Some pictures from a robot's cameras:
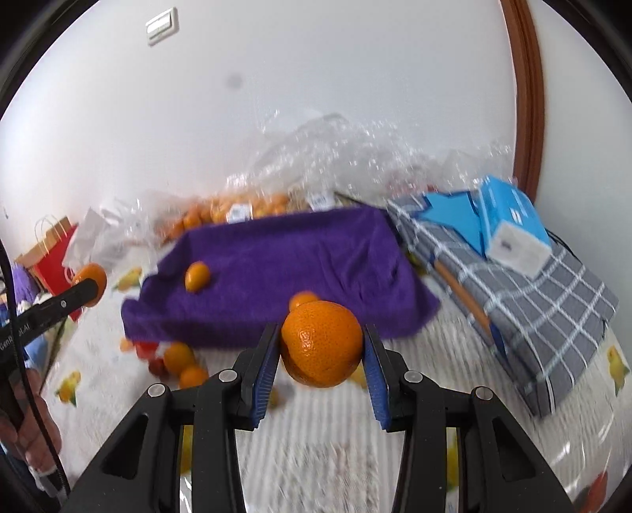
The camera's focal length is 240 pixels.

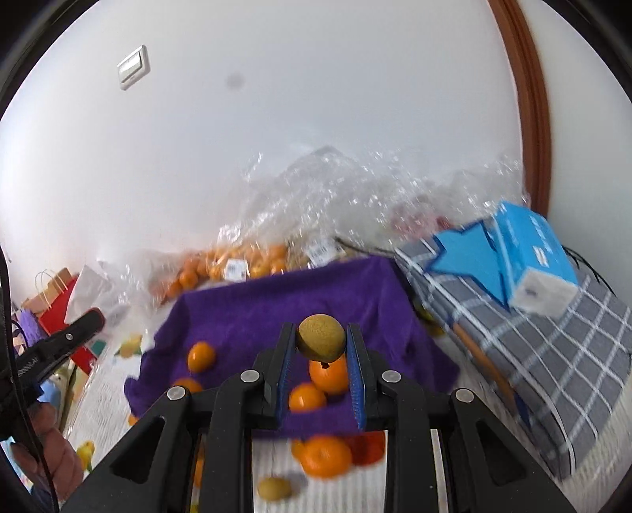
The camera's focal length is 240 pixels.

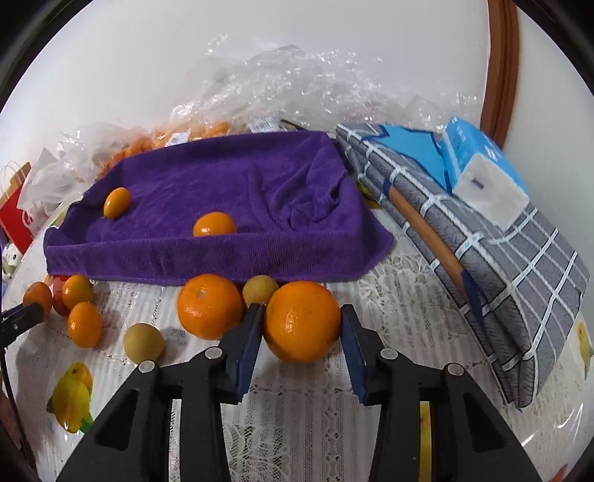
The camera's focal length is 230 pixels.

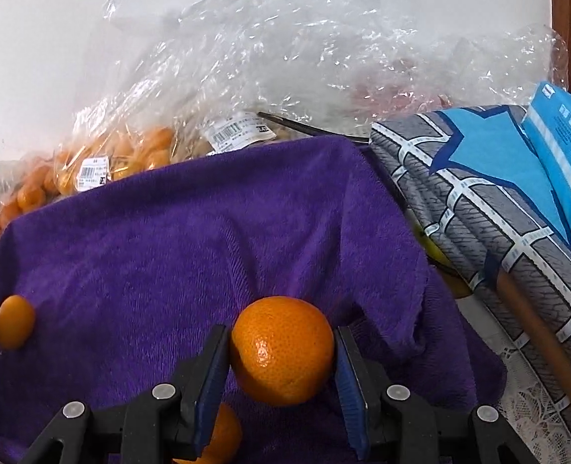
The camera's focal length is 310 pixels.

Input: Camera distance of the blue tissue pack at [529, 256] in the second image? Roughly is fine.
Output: ~18 cm
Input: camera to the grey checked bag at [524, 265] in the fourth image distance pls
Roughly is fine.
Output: ~10 cm
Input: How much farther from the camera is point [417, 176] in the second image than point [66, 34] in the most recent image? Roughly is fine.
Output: 13 cm
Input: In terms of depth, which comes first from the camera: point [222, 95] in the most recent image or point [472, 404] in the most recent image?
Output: point [472, 404] in the most recent image
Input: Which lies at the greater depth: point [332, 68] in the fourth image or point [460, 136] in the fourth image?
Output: point [332, 68] in the fourth image
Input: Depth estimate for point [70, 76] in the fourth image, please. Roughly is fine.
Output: ~28 cm
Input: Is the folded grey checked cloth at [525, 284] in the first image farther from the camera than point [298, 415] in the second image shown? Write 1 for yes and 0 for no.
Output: 1
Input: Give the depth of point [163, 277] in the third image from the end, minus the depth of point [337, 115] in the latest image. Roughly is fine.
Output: 15 cm
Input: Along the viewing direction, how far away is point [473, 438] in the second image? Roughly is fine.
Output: ~4 cm
